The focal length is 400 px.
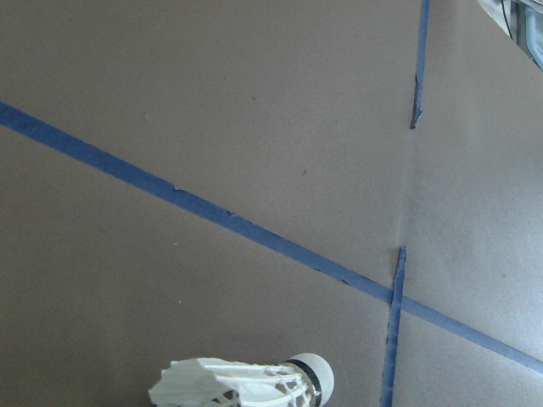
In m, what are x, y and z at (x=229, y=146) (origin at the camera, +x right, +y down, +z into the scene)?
(-0.023, -0.037, 0.227)

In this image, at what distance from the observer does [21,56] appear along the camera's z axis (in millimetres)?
178

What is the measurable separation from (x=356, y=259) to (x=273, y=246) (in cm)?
6.5

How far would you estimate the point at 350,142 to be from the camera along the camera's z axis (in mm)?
285

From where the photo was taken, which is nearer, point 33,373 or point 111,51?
point 33,373

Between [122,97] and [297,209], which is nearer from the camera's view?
[122,97]

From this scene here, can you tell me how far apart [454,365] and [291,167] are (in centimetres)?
19.2

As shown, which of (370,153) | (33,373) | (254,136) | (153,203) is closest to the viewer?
(33,373)

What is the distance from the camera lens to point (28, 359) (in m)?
0.154

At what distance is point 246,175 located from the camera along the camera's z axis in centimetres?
22.8

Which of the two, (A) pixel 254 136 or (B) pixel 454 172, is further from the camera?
(B) pixel 454 172

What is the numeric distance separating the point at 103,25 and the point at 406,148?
0.231 metres

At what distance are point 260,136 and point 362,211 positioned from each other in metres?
0.088

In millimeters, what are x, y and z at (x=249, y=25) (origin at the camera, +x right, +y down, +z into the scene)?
(-14, -121, 260)

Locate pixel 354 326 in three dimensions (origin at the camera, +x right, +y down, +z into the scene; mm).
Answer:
(51, 71, 246)

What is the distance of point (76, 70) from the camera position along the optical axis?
0.625ft

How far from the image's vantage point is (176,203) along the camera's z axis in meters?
0.201

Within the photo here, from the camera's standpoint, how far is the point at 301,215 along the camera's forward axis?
0.243m

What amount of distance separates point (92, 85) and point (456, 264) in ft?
0.951

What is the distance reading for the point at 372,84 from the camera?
1.043 feet

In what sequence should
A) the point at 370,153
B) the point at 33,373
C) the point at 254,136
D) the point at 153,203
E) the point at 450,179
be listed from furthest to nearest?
the point at 450,179
the point at 370,153
the point at 254,136
the point at 153,203
the point at 33,373

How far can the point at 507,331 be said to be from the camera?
0.343 metres

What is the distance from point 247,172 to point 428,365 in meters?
0.186
